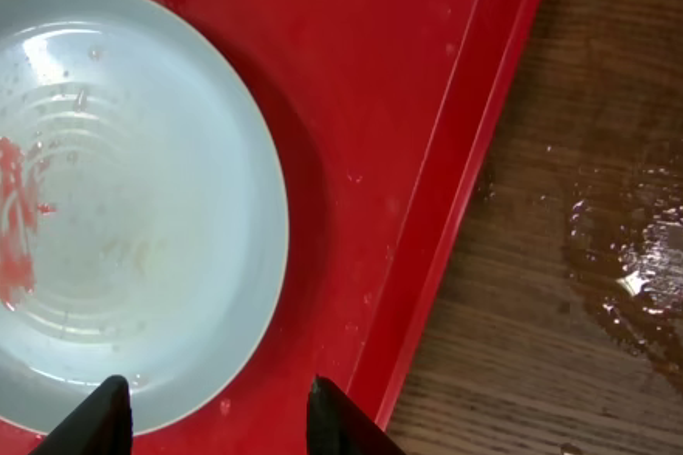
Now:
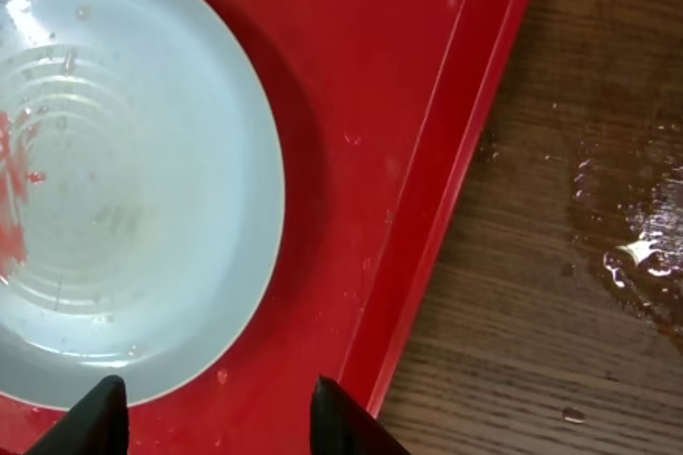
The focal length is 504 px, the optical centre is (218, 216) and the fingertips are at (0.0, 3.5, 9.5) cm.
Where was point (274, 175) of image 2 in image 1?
[278, 213]
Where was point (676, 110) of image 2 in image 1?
[664, 155]
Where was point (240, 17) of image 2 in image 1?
[248, 61]
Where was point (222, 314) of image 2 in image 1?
[226, 347]
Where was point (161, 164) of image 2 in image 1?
[169, 199]
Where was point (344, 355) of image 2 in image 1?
[346, 387]
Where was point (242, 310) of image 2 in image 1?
[246, 343]
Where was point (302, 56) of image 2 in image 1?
[306, 98]
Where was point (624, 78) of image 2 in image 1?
[615, 124]
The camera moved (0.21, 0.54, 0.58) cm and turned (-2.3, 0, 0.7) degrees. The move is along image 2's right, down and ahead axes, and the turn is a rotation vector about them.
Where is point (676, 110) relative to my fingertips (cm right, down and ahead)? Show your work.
In image 1: (664, 155)
Lens distortion: small
Corrected for the turn = (664, 155) rotated by (2.3, 0, -0.7) degrees = (666, 129)
Shift in y = 129 − 110 = 19 px
Pixels from centre = 129 − 216 = -87 px
Depth = (focal length × move down − pixels from centre × move ahead) / shift = (504 × 0.54 − (-87) × 0.58) / 19 = (272.16 − (-50.46)) / 19 = 322.62 / 19 = 17.0 cm
Right of the camera ≈ 15.6 cm
Down from the camera ≈ -3.6 cm
From the fingertips = (right, down, depth) − fingertips = (15.6, -3.6, 17.0) − (0.0, 3.5, 9.5) = (15.6, -7.1, 7.5) cm
Between the fingers? no
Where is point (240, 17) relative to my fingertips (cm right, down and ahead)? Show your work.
In image 1: (248, 61)
Lens distortion: small
Corrected for the turn = (248, 61) rotated by (2.3, 0, -0.7) degrees = (246, 38)
Shift in y = 38 − 17 = 21 px
Pixels from centre = 38 − 216 = -178 px
Depth = (focal length × move down − pixels from centre × move ahead) / shift = (504 × 0.54 − (-178) × 0.58) / 21 = (272.16 − (-103.24)) / 21 = 375.4 / 21 = 17.9 cm
Right of the camera = (x − centre x) × depth / focal length = (240 − 218) × 17.9 / 504 = 0.8 cm
Down from the camera = (y − centre y) × depth / focal length = (17 − 216) × 17.9 / 504 = -7.1 cm
From the fingertips = (right, down, depth) − fingertips = (0.8, -7.1, 17.9) − (0.0, 3.5, 9.5) = (0.8, -10.6, 8.4) cm
Between the fingers? no
